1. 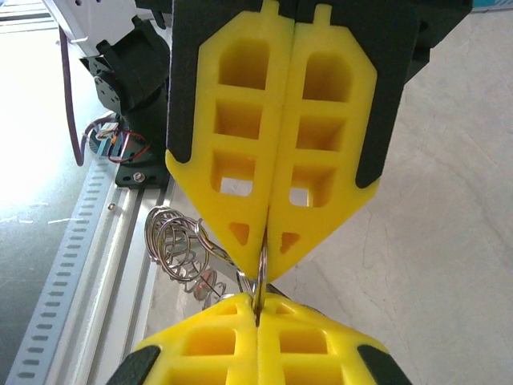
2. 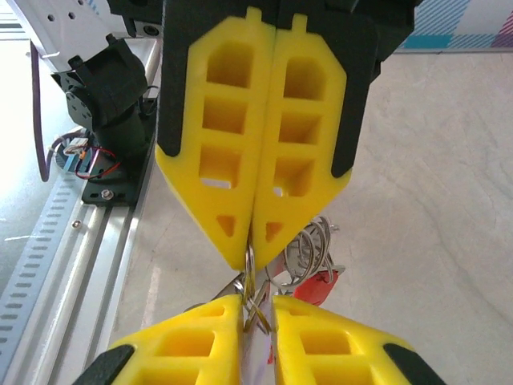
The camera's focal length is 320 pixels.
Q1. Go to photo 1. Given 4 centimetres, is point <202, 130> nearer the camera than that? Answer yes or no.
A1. no

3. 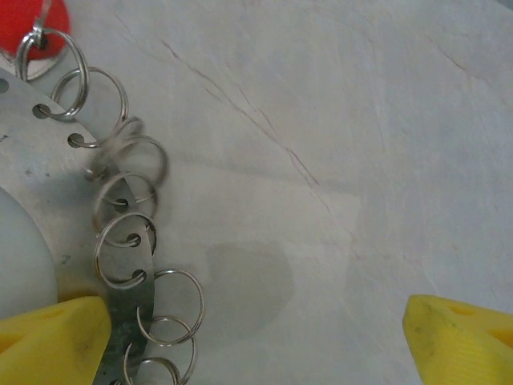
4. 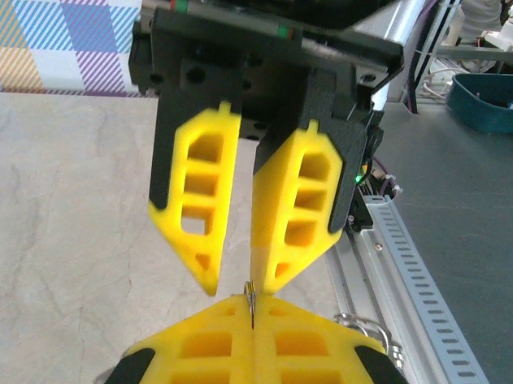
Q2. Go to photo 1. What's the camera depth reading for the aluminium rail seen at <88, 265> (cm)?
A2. The scene depth at the aluminium rail seen at <88, 265> is 35.6 centimetres.

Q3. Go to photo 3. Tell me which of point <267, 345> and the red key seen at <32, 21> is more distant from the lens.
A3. As for point <267, 345> and the red key seen at <32, 21>, the farther away is point <267, 345>.

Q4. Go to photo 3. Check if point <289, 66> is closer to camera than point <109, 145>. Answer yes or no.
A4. no

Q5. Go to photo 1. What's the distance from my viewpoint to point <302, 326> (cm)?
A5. The estimated depth of point <302, 326> from the camera is 7.1 centimetres.

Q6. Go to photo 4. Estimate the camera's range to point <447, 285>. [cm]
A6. The distance from the camera to point <447, 285> is 39.3 centimetres.

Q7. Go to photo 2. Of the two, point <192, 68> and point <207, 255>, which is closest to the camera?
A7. In the depth comparison of point <192, 68> and point <207, 255>, the closer one is point <192, 68>.

